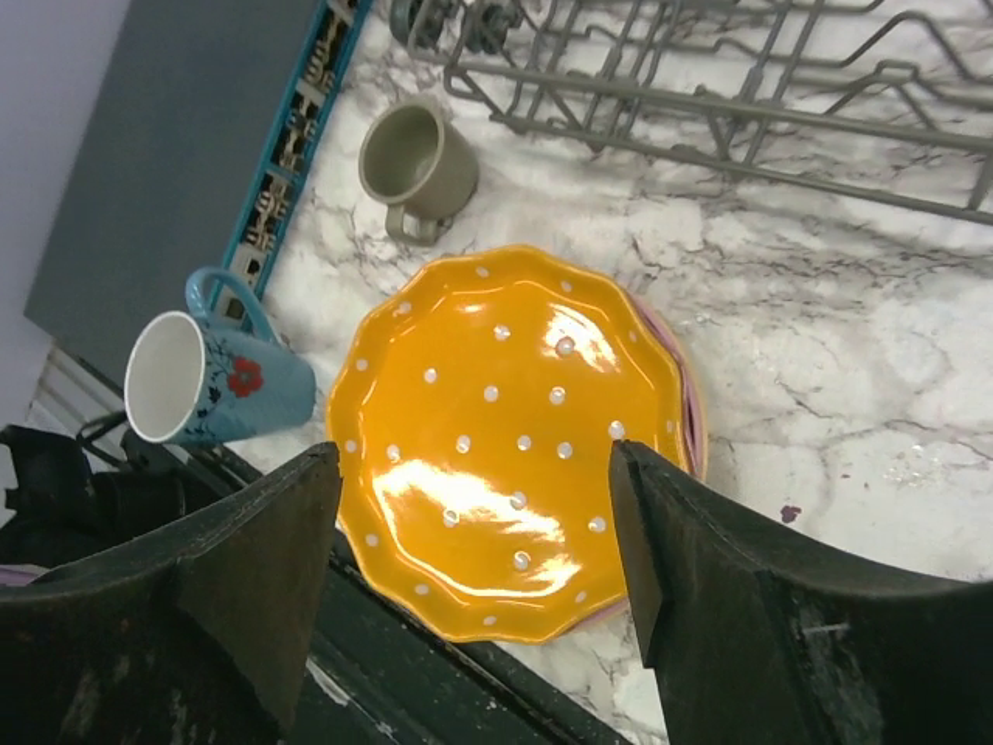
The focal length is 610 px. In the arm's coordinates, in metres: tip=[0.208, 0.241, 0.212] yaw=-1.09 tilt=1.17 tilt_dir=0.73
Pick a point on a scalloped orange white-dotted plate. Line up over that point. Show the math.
Scalloped orange white-dotted plate: at (487, 387)
Going straight down, the gripper lands at: (678, 488)
Offset right in the picture ~ -0.082 m
Offset up in the picture ~ 0.053 m
Picture right, in the arm's axes = (cos(yaw), sin(yaw)) = (cos(-1.09), sin(-1.09)) = (0.462, -0.887)
Picture up, in the arm's axes = (-sin(yaw), cos(yaw)) = (0.887, 0.462)
Move = offset right * picture right + offset up * picture up = -0.082 * (0.462, -0.887) + 0.053 * (0.887, 0.462) = (0.009, 0.097) m
Target = tip + move = (0.208, 0.241) + (0.009, 0.097) = (0.217, 0.338) m
Distance to move = sqrt(0.009**2 + 0.097**2) = 0.097 m
Lined up before moving (within 0.02 m)? 0.097 >= 0.02, so no
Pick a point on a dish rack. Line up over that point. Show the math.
Dish rack: at (781, 92)
Going straight down, the gripper lands at: (678, 488)
Offset right in the picture ~ 0.073 m
Offset up in the picture ~ 0.199 m
Picture right, in the arm's axes = (cos(yaw), sin(yaw)) = (cos(-1.09), sin(-1.09)) = (0.462, -0.887)
Picture up, in the arm's axes = (-sin(yaw), cos(yaw)) = (0.887, 0.462)
Move = offset right * picture right + offset up * picture up = 0.073 * (0.462, -0.887) + 0.199 * (0.887, 0.462) = (0.210, 0.027) m
Target = tip + move = (0.208, 0.241) + (0.210, 0.027) = (0.418, 0.268) m
Distance to move = sqrt(0.210**2 + 0.027**2) = 0.212 m
Lined up before moving (within 0.02 m)? 0.212 >= 0.02, so no
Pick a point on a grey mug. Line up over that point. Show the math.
Grey mug: at (408, 132)
Going straight down, the gripper lands at: (678, 488)
Offset right in the picture ~ -0.145 m
Offset up in the picture ~ 0.231 m
Picture right, in the arm's axes = (cos(yaw), sin(yaw)) = (cos(-1.09), sin(-1.09)) = (0.462, -0.887)
Picture up, in the arm's axes = (-sin(yaw), cos(yaw)) = (0.887, 0.462)
Move = offset right * picture right + offset up * picture up = -0.145 * (0.462, -0.887) + 0.231 * (0.887, 0.462) = (0.138, 0.235) m
Target = tip + move = (0.208, 0.241) + (0.138, 0.235) = (0.346, 0.476) m
Distance to move = sqrt(0.138**2 + 0.235**2) = 0.273 m
Lined up before moving (within 0.02 m)? 0.273 >= 0.02, so no
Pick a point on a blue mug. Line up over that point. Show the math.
Blue mug: at (208, 381)
Going straight down, the gripper lands at: (678, 488)
Offset right in the picture ~ -0.243 m
Offset up in the picture ~ 0.066 m
Picture right, in the arm's axes = (cos(yaw), sin(yaw)) = (cos(-1.09), sin(-1.09)) = (0.462, -0.887)
Picture up, in the arm's axes = (-sin(yaw), cos(yaw)) = (0.887, 0.462)
Move = offset right * picture right + offset up * picture up = -0.243 * (0.462, -0.887) + 0.066 * (0.887, 0.462) = (-0.054, 0.246) m
Target = tip + move = (0.208, 0.241) + (-0.054, 0.246) = (0.154, 0.487) m
Distance to move = sqrt((-0.054)**2 + 0.246**2) = 0.252 m
Lined up before moving (within 0.02 m)? 0.252 >= 0.02, so no
